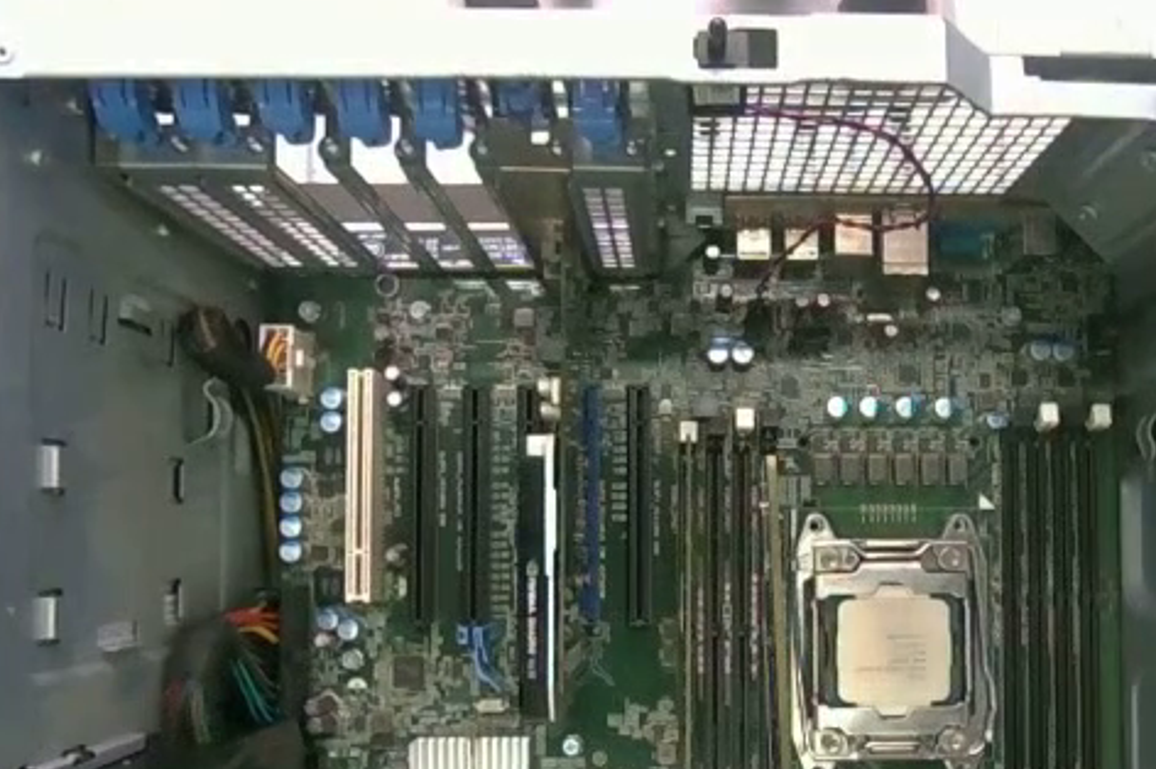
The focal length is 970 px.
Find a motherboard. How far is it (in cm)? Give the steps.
Pixel: (694, 544)
Edges: (287, 654), (1114, 581)
Span in the image = √((1114 - 287)² + (654 - 581)²) = 830 px
Actual span ≈ 31.2 cm
Depth = focal length × actual span / span in the image = 970 × 31.2 / 830 = 36.5 cm
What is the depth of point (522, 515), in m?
0.302
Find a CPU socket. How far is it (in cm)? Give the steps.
Pixel: (890, 655)
Edges: (890, 541), (894, 761)
Span in the image = √((894 - 890)² + (761 - 541)²) = 220 px
Actual span ≈ 8.3 cm
Depth = focal length × actual span / span in the image = 970 × 8.3 / 220 = 36.6 cm
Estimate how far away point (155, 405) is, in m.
0.294
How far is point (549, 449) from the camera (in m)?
0.303
